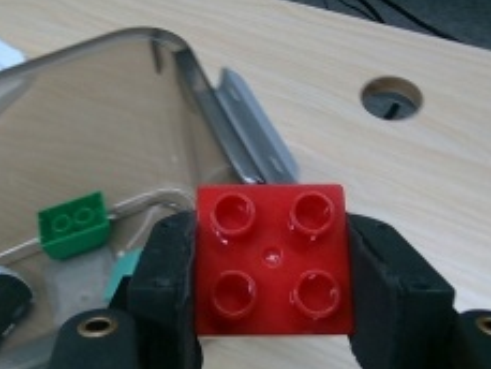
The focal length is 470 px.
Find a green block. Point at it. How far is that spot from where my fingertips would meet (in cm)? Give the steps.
Where the fingertips would meet: at (265, 245), depth ≈ 11.2 cm
Green block: at (73, 222), depth ≈ 32.8 cm
Forward = object depth - fingertip depth = 32.8 - 11.2 = 21.6 cm
Right of the fingertips ≈ -11.8 cm
Down from the fingertips ≈ -0.4 cm
Distance = √(forward² + right² + down²) = √(21.6² + (-11.8)² + (-0.4)²) = 24.6 cm
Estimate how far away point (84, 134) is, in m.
0.302
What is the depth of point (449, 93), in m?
0.377
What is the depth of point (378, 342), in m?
0.081
